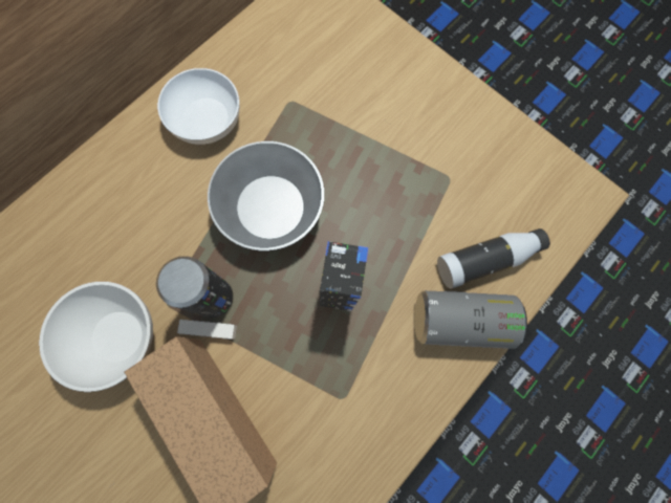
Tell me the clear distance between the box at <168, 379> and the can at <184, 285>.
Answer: 2.9 cm
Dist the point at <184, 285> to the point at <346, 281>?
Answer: 16.3 cm
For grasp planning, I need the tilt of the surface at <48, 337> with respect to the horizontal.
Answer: 80°
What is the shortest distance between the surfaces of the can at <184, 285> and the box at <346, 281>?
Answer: 11.3 cm
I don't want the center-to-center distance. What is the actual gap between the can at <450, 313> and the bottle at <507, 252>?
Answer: 0.8 cm
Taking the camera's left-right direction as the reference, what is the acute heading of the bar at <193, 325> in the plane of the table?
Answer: 5°
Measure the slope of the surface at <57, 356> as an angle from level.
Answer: 73°
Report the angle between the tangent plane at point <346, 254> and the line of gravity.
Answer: 90°
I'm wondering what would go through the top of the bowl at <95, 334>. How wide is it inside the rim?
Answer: 11.6 cm
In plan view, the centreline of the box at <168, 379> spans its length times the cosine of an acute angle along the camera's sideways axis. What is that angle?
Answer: 55°
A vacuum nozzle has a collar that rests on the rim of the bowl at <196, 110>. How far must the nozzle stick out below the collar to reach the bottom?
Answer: 3.6 cm
